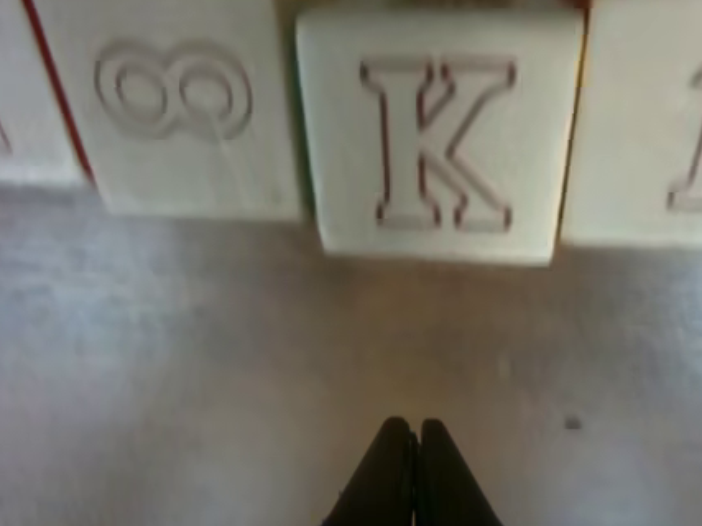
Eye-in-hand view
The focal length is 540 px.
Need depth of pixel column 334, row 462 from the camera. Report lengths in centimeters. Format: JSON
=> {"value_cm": 15.0}
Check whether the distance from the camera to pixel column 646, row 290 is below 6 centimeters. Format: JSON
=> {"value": false}
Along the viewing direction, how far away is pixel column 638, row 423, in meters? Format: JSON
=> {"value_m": 0.118}
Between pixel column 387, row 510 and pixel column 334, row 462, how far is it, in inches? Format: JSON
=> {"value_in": 3.6}
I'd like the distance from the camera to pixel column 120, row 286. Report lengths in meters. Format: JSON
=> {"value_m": 0.129}
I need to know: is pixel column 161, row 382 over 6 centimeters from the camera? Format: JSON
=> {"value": true}
